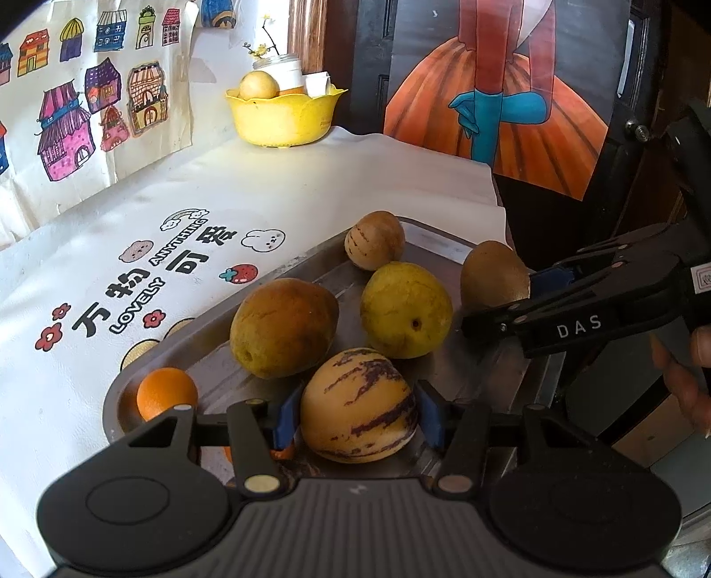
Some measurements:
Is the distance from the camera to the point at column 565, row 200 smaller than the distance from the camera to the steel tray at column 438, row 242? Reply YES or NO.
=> NO
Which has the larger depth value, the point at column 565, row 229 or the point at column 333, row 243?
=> the point at column 565, row 229
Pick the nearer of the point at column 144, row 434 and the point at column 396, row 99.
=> the point at column 144, row 434
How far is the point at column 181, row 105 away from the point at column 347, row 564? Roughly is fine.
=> 565 millimetres
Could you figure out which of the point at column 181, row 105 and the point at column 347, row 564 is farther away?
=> the point at column 181, row 105
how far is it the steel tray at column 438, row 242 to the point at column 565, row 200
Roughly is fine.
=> 742 millimetres
